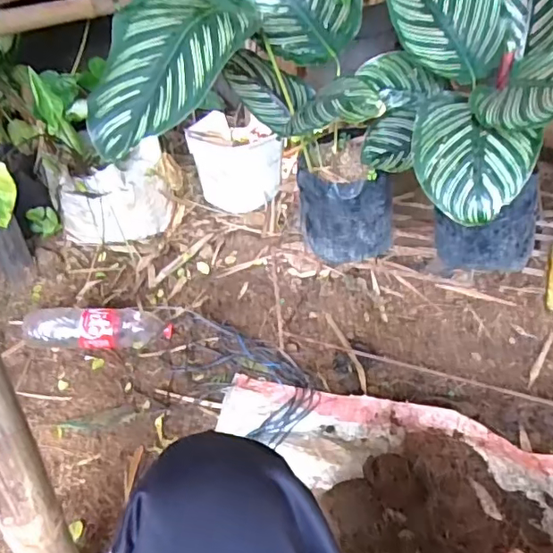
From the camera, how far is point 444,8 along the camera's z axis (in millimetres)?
695

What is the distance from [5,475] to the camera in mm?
559

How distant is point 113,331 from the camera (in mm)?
1221

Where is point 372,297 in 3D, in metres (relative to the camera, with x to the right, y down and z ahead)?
(0.219, 0.049, 1.253)

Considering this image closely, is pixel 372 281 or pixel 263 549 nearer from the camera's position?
pixel 263 549

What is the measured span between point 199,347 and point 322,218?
481 mm

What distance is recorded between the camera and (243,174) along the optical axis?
1609mm

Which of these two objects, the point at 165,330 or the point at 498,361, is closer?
the point at 498,361

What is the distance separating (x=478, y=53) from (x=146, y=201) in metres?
1.052

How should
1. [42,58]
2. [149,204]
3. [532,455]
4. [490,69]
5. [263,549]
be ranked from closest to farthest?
[263,549], [490,69], [532,455], [149,204], [42,58]

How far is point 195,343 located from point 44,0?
0.914 m

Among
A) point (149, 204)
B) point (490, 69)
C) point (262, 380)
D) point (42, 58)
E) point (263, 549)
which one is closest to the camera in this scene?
point (263, 549)

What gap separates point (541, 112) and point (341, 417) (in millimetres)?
616

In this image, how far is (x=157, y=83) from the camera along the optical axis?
0.613m

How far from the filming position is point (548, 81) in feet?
1.938

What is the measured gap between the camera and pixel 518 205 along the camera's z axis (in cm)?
78.5

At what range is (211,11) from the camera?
0.624 m

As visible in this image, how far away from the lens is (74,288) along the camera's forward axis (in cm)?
144.3

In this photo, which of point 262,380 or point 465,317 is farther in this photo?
point 465,317

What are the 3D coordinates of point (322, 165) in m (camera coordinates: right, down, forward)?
(0.072, -0.176, 0.871)

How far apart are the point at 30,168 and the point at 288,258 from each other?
80.2 centimetres

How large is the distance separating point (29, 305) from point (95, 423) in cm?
49.7

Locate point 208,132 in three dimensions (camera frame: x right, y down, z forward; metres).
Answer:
(-0.203, -0.430, 1.626)
